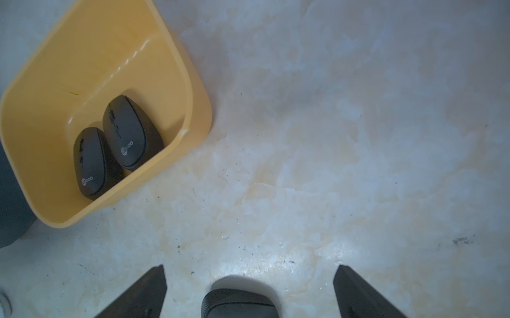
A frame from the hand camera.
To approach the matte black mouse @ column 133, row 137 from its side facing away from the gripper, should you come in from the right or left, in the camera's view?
left
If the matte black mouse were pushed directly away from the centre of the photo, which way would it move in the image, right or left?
left
